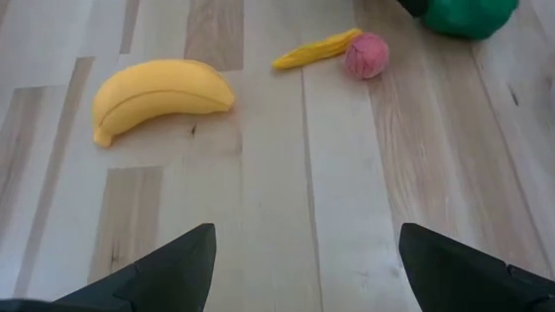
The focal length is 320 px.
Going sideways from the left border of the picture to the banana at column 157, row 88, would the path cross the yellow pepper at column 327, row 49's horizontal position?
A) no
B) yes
A)
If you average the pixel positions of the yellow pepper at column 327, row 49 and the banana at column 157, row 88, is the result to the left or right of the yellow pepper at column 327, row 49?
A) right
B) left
B)
